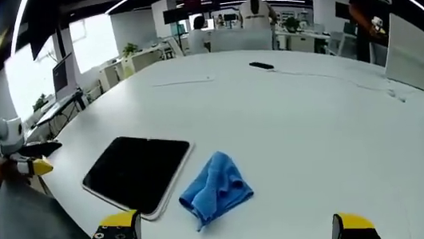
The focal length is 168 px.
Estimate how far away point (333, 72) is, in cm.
56.6
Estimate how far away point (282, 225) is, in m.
0.174
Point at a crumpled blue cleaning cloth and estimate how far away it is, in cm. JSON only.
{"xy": [216, 187], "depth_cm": 20.4}
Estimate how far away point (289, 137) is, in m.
0.291
